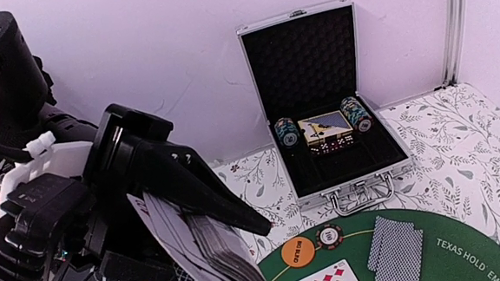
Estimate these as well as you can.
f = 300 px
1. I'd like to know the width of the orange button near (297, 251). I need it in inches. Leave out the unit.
2
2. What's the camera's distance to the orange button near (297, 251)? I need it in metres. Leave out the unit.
0.41
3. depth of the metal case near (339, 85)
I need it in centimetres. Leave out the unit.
55
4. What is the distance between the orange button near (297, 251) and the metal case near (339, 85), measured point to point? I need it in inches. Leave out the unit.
13
